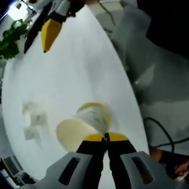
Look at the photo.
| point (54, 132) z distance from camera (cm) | 27.4 |
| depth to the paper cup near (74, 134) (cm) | 9.3 |
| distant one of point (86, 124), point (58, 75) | point (58, 75) |
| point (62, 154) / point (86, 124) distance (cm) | 29.4 |
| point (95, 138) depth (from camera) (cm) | 8.3 |
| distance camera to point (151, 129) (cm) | 20.2 |
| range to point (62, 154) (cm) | 25.9 |
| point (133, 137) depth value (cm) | 21.6 |
